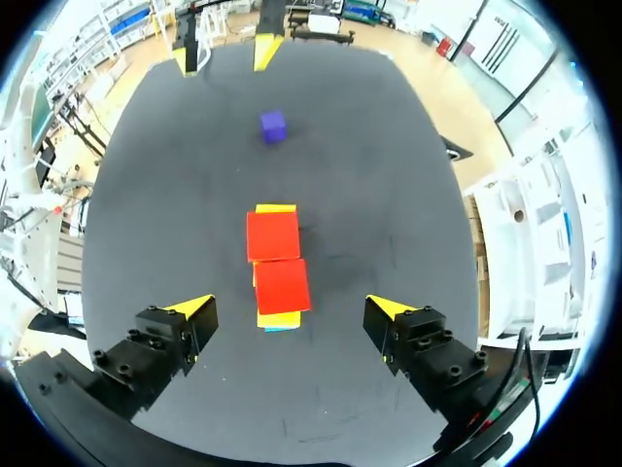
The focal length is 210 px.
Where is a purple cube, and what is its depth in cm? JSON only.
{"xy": [273, 122], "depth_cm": 24.9}
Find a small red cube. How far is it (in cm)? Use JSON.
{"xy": [282, 291], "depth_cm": 11.3}
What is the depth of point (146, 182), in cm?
24.5
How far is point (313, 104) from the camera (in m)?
0.300
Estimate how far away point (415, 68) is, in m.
1.226
